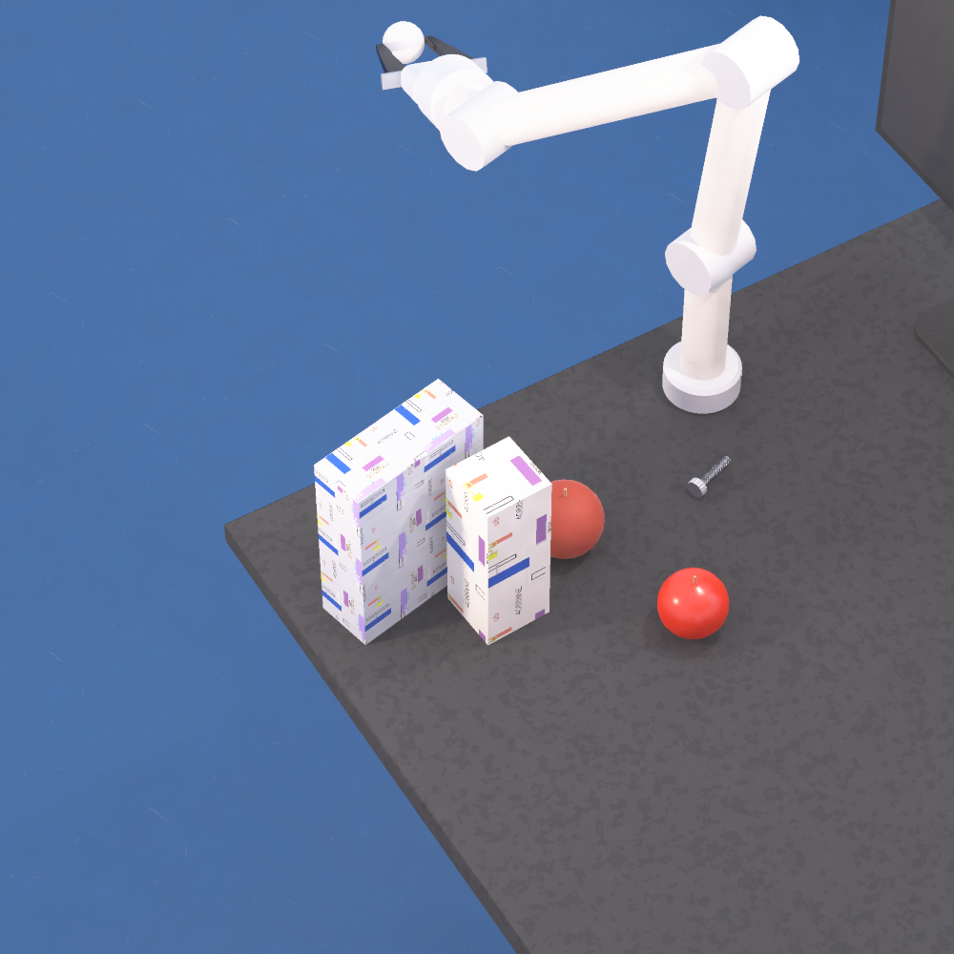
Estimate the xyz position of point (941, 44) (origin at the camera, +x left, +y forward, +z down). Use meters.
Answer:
(-0.455, 3.361, -0.424)

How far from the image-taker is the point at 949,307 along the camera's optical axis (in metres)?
3.50

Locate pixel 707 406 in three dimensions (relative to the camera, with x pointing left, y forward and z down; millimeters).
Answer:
(-229, 3407, -70)

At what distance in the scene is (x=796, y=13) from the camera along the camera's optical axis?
5.10 meters

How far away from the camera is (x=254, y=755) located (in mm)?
4247

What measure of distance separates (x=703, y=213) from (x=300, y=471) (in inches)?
55.57

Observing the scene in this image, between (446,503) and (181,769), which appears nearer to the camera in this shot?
(446,503)

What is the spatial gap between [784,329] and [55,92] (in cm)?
181.9

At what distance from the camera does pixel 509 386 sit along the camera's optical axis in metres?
4.63

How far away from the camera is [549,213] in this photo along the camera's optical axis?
4840 millimetres

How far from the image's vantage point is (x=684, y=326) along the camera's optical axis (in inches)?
132.41

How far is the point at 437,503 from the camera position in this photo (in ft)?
10.42

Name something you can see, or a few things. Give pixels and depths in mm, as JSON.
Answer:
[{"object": "bolt", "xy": [700, 484], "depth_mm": 3338}, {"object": "ball", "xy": [404, 41], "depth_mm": 3464}]

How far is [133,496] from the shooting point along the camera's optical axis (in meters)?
4.51

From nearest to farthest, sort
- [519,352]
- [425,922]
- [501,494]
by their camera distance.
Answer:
[501,494] < [425,922] < [519,352]

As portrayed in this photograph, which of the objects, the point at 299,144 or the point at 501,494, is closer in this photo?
the point at 501,494

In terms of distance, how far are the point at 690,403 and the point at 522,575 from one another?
32.1 centimetres

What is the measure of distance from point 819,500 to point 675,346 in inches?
8.69
